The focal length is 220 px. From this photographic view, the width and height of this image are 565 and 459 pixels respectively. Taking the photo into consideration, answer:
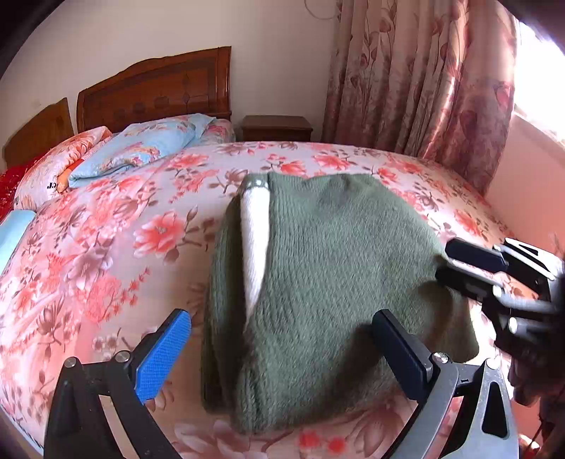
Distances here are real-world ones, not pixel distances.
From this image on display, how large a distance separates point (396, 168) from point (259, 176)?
0.38 m

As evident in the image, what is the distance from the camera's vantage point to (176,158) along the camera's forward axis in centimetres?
39.8

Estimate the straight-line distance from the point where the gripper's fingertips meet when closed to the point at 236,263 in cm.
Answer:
4.5

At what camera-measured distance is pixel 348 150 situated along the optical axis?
466mm

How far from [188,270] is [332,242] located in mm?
146

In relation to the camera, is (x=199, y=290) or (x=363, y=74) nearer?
(x=199, y=290)

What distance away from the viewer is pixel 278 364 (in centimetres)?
8.9

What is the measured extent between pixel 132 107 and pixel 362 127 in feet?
5.54

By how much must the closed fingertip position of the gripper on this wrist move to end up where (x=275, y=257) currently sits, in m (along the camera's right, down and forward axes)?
(-0.003, -0.027, 0.010)

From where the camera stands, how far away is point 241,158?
0.40m

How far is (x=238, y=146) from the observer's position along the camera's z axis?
44.3cm

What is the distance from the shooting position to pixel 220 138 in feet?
3.62

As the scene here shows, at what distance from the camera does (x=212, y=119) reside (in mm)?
1263

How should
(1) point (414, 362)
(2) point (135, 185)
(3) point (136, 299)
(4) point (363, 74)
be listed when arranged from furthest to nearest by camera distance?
1. (4) point (363, 74)
2. (2) point (135, 185)
3. (3) point (136, 299)
4. (1) point (414, 362)

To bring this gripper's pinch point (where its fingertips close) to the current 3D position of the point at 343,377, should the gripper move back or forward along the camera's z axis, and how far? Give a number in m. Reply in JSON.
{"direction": "back", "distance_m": 0.037}

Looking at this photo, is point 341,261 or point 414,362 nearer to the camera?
point 414,362

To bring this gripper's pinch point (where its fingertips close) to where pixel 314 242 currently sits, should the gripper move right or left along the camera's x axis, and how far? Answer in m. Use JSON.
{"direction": "right", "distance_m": 0.024}

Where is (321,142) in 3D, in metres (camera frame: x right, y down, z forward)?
(0.317, -0.814, 1.546)

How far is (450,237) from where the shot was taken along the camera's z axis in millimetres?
272

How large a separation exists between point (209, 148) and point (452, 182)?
2.076 ft

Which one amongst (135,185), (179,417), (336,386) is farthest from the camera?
(135,185)

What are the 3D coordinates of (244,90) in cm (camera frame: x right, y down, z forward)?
(-28.1, -119.5, 134.7)

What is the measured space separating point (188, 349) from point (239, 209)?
0.13m

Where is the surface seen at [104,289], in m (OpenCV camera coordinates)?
(-0.197, 0.048, 0.179)

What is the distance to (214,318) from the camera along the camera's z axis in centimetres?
13.0

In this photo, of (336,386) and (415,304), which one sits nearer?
(336,386)

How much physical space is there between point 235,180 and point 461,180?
0.64m
